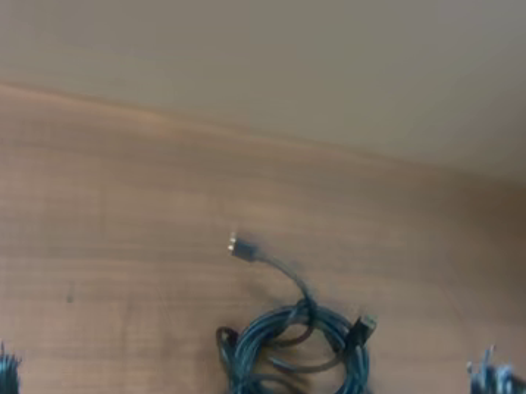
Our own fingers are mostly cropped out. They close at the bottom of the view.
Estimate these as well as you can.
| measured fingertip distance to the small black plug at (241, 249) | 15.8 in |
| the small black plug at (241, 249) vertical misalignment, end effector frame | down 7.0 in |
